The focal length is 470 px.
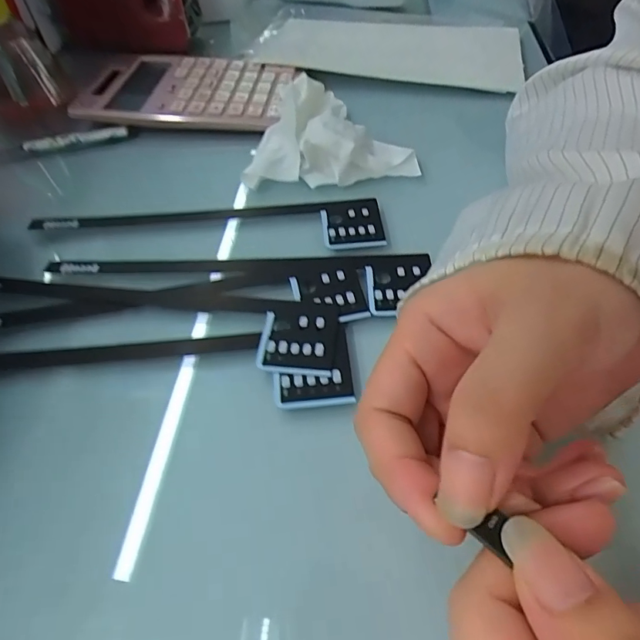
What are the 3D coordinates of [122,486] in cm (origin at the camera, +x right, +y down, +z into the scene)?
(-36.0, 30.5, 85.1)

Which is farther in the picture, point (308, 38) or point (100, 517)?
point (100, 517)

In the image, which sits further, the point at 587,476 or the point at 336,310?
the point at 336,310

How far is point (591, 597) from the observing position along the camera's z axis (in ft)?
0.326

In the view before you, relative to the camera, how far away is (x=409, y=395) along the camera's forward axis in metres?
0.150

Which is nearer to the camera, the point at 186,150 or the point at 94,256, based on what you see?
the point at 94,256

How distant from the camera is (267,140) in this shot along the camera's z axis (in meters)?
0.327

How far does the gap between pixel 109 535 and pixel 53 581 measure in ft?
0.327

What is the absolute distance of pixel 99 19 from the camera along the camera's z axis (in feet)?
1.521

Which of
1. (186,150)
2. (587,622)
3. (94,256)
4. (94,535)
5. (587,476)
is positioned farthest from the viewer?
(94,535)

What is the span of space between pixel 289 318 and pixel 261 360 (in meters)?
0.029

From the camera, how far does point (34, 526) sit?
2.512ft

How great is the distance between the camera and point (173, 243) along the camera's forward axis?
0.300m

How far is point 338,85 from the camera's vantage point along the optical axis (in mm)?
392

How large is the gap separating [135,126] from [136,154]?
0.90 inches

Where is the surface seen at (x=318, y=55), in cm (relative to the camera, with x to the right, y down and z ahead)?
(-0.2, -28.8, 50.7)

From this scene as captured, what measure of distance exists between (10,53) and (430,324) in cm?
40.3

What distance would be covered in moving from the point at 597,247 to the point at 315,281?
0.149m

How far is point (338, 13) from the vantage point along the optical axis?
0.516 metres

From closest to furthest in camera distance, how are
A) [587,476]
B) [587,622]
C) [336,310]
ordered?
[587,622] < [587,476] < [336,310]

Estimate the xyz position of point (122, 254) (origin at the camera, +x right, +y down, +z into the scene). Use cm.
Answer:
(-12.9, -4.2, 30.3)

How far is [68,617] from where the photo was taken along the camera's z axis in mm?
754

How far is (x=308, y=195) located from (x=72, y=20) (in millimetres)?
365
